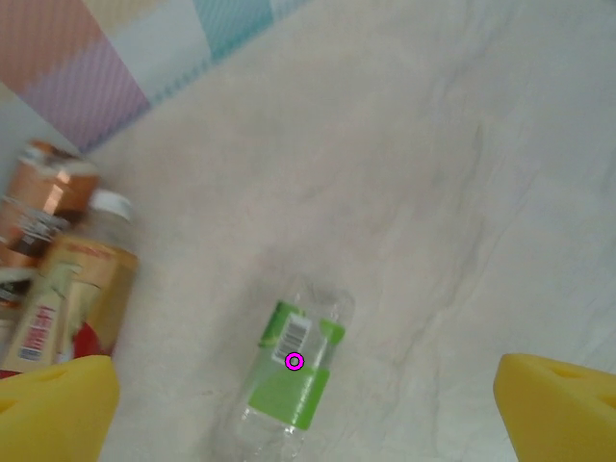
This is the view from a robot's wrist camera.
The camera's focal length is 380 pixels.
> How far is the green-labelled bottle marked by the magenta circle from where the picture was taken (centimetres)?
25.6
